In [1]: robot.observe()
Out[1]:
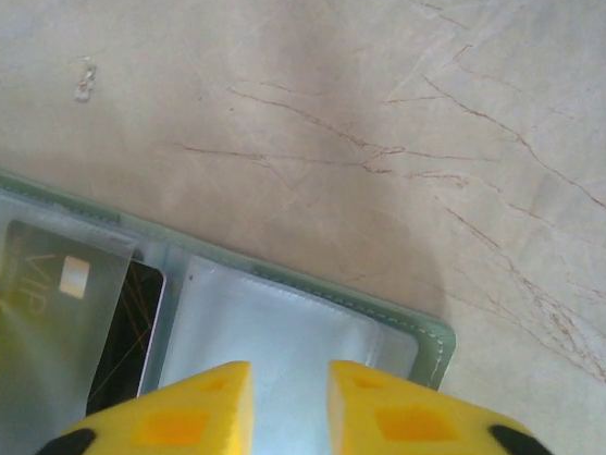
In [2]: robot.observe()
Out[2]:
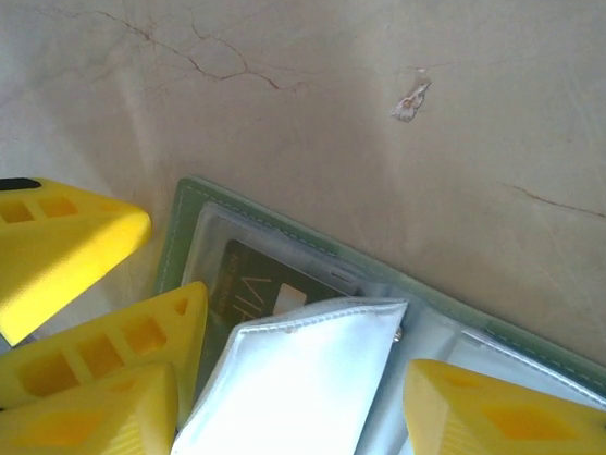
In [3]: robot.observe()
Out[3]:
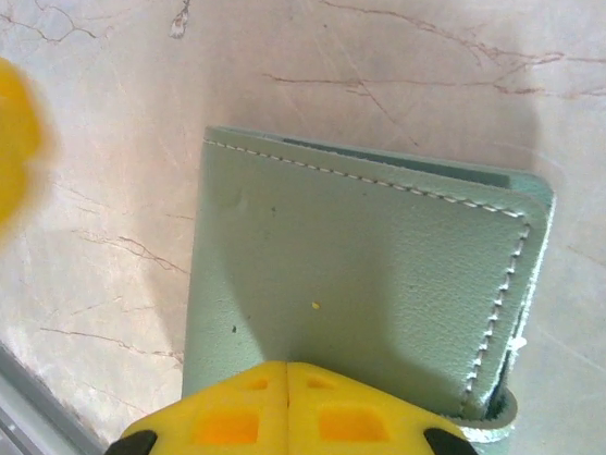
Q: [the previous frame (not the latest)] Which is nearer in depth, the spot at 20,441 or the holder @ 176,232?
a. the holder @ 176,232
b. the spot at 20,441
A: b. the spot at 20,441
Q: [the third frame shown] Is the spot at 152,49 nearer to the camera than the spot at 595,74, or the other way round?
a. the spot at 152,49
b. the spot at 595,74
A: b. the spot at 595,74
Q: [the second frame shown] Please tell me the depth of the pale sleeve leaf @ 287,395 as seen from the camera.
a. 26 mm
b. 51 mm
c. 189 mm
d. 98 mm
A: d. 98 mm
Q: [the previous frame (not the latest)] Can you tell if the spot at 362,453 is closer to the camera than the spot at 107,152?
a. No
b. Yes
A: b. Yes
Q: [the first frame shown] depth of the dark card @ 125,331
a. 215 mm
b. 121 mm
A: b. 121 mm
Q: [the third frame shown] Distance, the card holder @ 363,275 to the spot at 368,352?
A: 15 mm.
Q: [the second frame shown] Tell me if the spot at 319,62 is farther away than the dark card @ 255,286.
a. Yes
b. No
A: b. No
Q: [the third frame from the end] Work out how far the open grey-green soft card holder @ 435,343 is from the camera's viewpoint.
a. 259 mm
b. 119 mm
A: b. 119 mm
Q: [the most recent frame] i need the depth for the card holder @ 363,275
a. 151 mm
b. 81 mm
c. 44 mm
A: b. 81 mm
